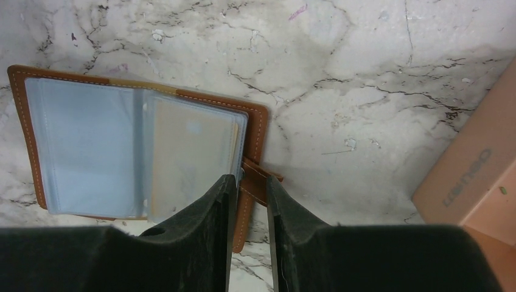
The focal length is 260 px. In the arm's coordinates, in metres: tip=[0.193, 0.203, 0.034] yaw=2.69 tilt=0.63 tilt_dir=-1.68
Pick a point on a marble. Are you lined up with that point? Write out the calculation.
Marble: at (371, 73)
Going straight down, the gripper lands at: (255, 172)
Gap right in the image: about 0.062 m
Gap up in the image: about 0.059 m
Image right, in the arm's axes = (cos(yaw), sin(yaw)) = (cos(2.69), sin(2.69)) = (-0.900, 0.436)
Image up, in the arm's axes = (-sin(yaw), cos(yaw)) = (-0.436, -0.900)
Move = gap right * image right + gap up * image up = 0.062 * (-0.900, 0.436) + 0.059 * (-0.436, -0.900) = (-0.082, -0.026) m
New position = tip + move = (0.193, 0.203) + (-0.082, -0.026) = (0.111, 0.177) m
Distance to move = sqrt((-0.082)^2 + (-0.026)^2) = 0.086 m
Lined up (within 0.02 m)? 0.086 >= 0.02, so no
